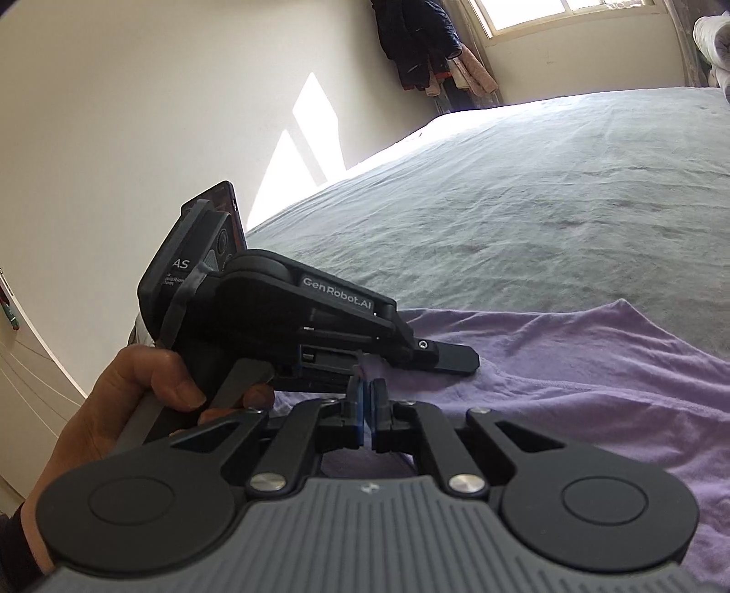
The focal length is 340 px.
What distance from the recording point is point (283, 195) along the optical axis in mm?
1811

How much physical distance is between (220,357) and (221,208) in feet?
0.751

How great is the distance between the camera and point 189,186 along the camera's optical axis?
1452mm

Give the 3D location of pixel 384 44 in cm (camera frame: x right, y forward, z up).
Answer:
(13.5, 206.3, 199.0)

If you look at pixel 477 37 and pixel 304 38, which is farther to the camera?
pixel 477 37

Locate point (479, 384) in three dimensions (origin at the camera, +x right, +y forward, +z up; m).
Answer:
(0.063, 0.179, -0.046)

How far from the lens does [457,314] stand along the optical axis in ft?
0.860

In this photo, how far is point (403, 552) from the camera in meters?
0.042

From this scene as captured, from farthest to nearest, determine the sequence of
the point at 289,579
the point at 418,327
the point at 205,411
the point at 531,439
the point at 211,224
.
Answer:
1. the point at 418,327
2. the point at 211,224
3. the point at 205,411
4. the point at 531,439
5. the point at 289,579

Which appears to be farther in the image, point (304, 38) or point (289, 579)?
point (304, 38)

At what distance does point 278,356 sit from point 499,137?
0.891m

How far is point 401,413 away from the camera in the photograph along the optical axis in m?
0.096

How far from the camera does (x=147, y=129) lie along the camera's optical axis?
1240 millimetres

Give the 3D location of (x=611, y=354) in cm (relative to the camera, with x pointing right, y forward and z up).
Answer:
(14.9, 16.7, -3.1)

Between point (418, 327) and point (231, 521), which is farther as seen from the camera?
point (418, 327)

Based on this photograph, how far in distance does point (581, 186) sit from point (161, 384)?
0.489 metres

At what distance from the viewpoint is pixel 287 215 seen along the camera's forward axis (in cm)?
103.7

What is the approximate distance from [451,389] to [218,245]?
16.1 cm

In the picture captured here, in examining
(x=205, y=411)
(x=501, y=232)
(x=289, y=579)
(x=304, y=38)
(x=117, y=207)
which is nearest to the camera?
(x=289, y=579)

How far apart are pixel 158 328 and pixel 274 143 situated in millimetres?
1864

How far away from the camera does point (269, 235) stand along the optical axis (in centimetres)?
91.5

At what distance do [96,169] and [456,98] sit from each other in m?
2.475

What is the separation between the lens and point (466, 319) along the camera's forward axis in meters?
0.253
